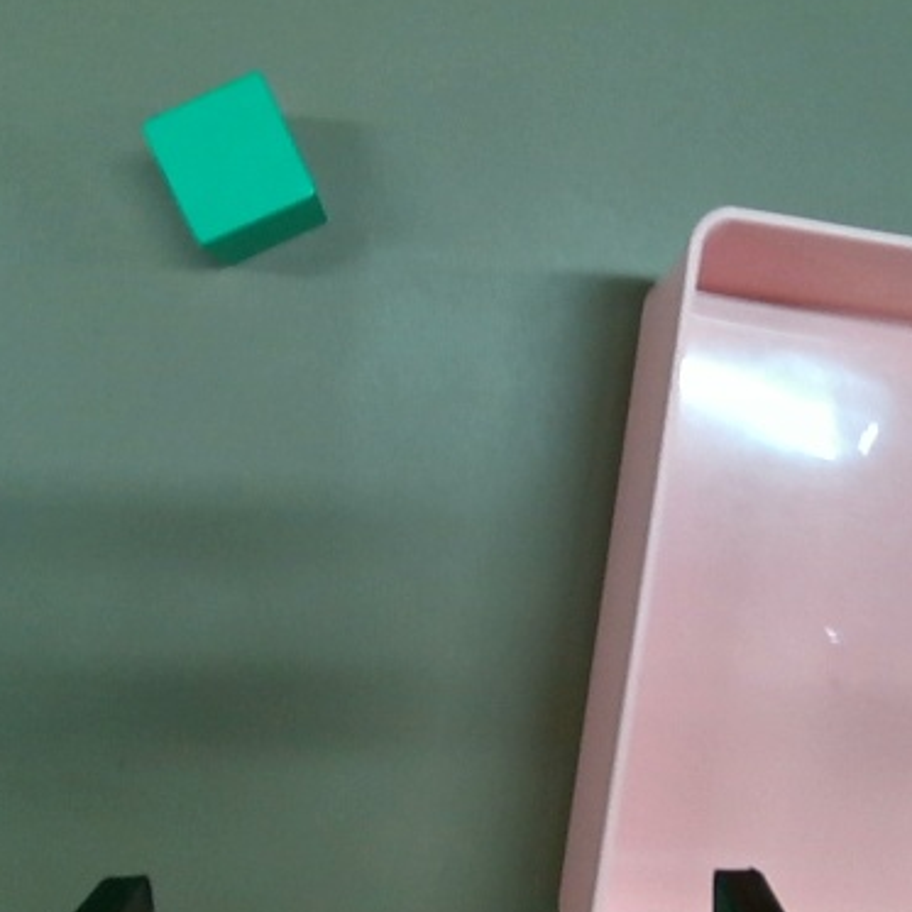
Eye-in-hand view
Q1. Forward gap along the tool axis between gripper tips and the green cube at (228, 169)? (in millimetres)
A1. About 209 millimetres along the axis.

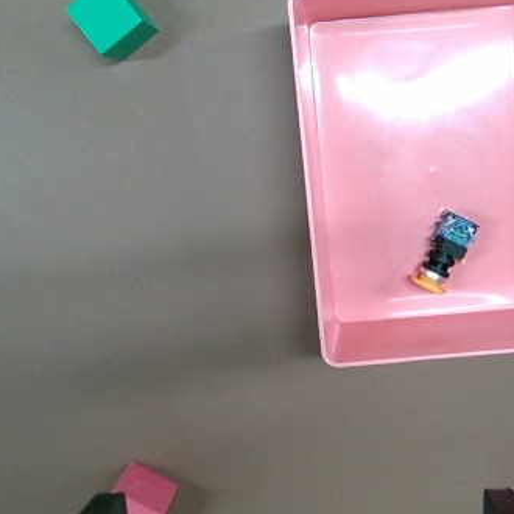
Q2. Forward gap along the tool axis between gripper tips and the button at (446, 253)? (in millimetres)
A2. About 429 millimetres along the axis.

